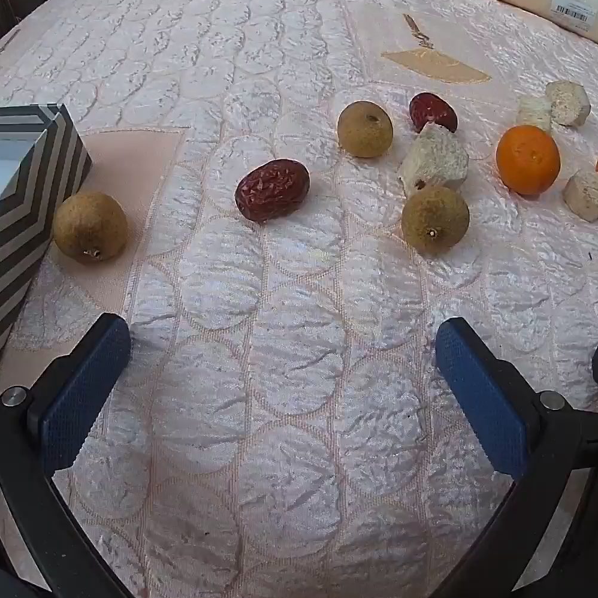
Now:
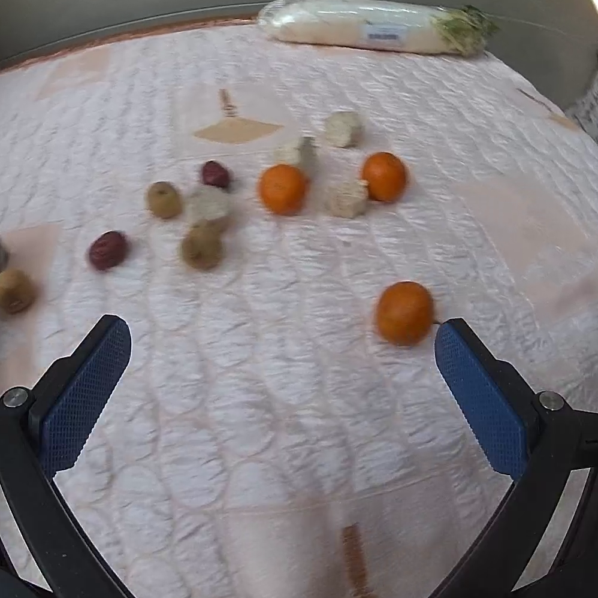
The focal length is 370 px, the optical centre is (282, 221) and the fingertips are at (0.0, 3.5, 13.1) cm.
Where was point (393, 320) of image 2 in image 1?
out of view
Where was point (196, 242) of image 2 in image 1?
[444, 209]
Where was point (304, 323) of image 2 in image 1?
[552, 363]
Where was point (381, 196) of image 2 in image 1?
out of view
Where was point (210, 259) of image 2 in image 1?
[448, 240]
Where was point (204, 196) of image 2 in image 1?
[438, 140]
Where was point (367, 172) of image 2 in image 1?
out of view
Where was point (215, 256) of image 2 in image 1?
[455, 237]
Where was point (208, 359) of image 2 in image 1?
[432, 406]
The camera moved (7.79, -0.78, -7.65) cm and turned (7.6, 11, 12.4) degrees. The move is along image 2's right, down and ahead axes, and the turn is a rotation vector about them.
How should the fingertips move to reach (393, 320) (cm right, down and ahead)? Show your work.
Match in image 1: out of view, so can't triangulate
Depth by eye ≈ 16.6 cm
Right of the camera ≈ 5.3 cm
Down from the camera ≈ 4.7 cm
From the fingertips = (right, down, depth) - fingertips = (5.3, 4.7, 16.6) - (0.0, 3.5, 13.1) = (5.3, 1.2, 3.5) cm
Is that point where the fingertips would close? no
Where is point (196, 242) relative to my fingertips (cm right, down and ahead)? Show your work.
Match in image 1: (444, 209)
Lens distortion: small
Corrected for the turn = (444, 209) rotated by (-7.6, -11, -12.4) degrees = (365, 232)
Shift in x = 365 - 196 = 169 px
Pixels from centre = 365 - 282 = 83 px
Depth = (focal length × move right - pixels from centre × move ahead) / shift = (370 × 7.79 - 83 × (-7.65)) / 169 = (2882.3 - (-634.95)) / 169 = 3517.25 / 169 = 20.8 cm
Right of the camera = (x - centre x) × depth / focal length = (196 - 282) × 20.8 / 370 = -4.8 cm
Down from the camera = (y - centre y) × depth / focal length = (242 - 221) × 20.8 / 370 = 1.2 cm
From the fingertips = (right, down, depth) - fingertips = (-4.8, 1.2, 20.8) - (0.0, 3.5, 13.1) = (-4.8, -2.3, 7.7) cm
Is that point where the fingertips would close? no
